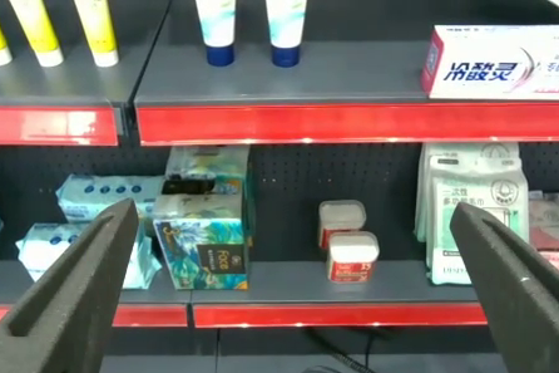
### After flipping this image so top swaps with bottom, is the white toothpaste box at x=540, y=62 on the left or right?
Right

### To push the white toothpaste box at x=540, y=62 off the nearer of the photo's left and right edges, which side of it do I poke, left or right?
Left

